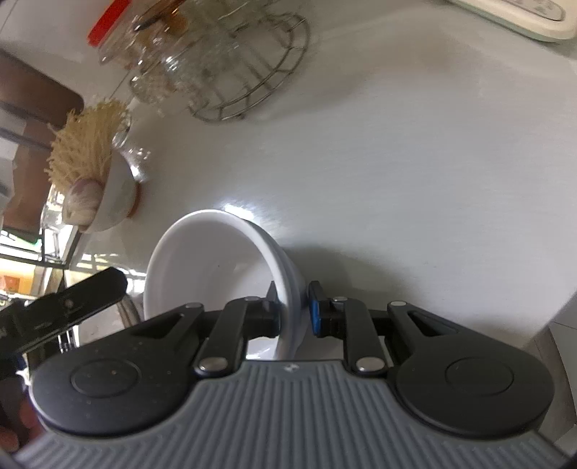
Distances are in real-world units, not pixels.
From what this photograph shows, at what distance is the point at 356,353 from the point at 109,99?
56.6 cm

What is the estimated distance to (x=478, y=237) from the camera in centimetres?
13.5

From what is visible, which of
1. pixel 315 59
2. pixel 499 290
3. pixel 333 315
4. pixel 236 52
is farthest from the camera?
pixel 315 59

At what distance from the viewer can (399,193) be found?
0.538 ft

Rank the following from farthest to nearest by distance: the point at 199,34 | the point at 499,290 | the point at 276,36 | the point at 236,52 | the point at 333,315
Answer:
the point at 276,36
the point at 236,52
the point at 199,34
the point at 499,290
the point at 333,315

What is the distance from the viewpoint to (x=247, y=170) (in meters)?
0.228

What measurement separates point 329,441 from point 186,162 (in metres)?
0.291

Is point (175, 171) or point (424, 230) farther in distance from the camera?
point (175, 171)

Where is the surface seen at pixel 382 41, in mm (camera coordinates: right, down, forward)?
(81, -166, 191)

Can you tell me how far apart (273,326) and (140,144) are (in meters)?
0.369

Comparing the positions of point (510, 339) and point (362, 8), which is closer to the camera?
point (510, 339)

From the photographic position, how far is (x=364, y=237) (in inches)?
6.68

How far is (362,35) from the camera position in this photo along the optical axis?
20.2 cm

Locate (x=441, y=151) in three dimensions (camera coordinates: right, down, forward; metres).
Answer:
(0.099, -0.049, 0.155)

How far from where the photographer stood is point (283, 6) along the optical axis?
10.36 inches

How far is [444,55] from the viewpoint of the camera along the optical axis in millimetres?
162

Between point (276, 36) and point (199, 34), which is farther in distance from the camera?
point (276, 36)

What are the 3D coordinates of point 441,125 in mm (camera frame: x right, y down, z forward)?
(104, -70, 157)

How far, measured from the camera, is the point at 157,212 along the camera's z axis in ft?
0.925

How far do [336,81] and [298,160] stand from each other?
8.0 cm

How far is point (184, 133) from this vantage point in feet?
0.949

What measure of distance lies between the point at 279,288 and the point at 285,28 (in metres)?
0.282

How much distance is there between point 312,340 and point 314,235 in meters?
0.073
